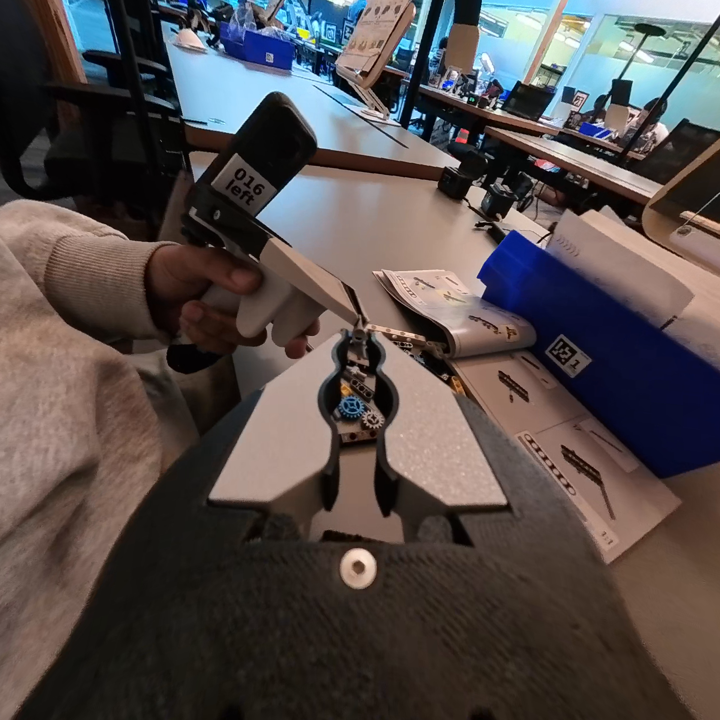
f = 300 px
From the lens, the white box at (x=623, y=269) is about 0.261m away.
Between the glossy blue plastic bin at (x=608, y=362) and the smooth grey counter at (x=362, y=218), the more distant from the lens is the smooth grey counter.
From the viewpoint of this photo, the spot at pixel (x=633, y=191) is 1.379m away.
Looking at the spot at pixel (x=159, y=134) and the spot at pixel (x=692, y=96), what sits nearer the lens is the spot at pixel (x=159, y=134).
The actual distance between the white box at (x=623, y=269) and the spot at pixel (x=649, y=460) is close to 0.175m.
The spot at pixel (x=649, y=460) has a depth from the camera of 0.275m.
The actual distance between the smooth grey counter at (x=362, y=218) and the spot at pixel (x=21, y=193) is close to 0.885m.
